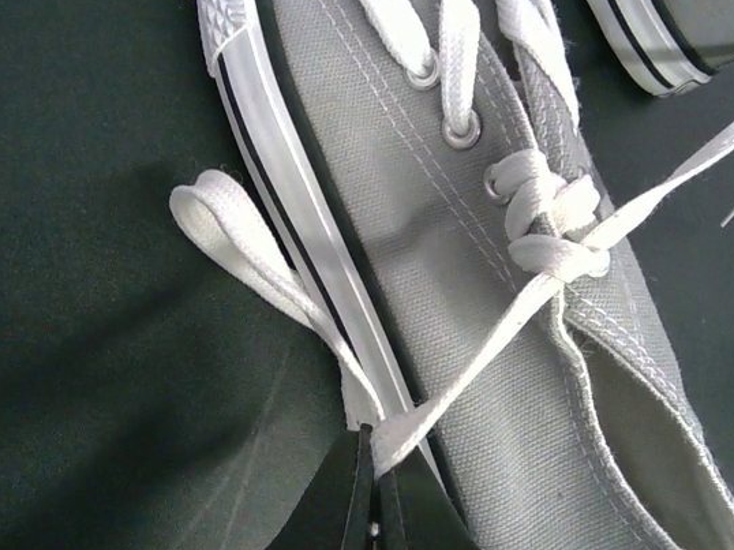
Please determine how far apart the spot at column 510, row 404 and the spot at column 70, row 27 are. (Unit: metres) -> 0.131
Need to know the nearer one: the spot at column 703, row 138 or the spot at column 273, row 178. -> spot at column 273, row 178
Tell me the distance from the viewpoint to the spot at column 224, row 541. (Unit: metres) -> 0.119
What's the length of the vector from the spot at column 273, row 178 to the spot at column 224, row 541? (Unit: metres) -> 0.082
Compute the depth of the spot at column 70, row 27 in camera coordinates. (Unit: metres) -> 0.121
How far into the scene is the spot at column 369, row 92, counting from the camera? (Unit: metres) -> 0.122
